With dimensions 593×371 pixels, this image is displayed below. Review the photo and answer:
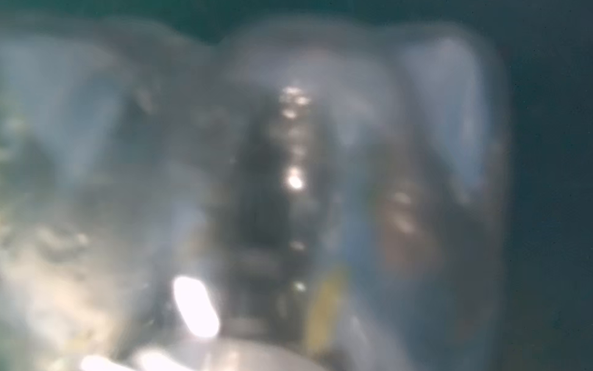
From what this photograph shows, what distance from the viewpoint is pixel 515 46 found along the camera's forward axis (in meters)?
0.093

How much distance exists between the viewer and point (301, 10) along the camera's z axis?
88mm

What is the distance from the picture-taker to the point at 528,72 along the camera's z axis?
3.68 inches

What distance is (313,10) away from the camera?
0.289ft

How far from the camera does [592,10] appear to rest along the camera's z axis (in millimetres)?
92

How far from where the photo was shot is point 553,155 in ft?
0.318

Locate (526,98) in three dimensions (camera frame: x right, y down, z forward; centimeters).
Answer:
(4.4, -1.6, 9.4)

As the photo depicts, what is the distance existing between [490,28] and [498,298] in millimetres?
53

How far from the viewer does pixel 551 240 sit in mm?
100

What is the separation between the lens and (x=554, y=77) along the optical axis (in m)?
0.094

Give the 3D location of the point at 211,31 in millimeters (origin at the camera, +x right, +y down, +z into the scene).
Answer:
(-19, -30, 87)

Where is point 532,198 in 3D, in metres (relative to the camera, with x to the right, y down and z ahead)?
(0.047, 0.003, 0.098)
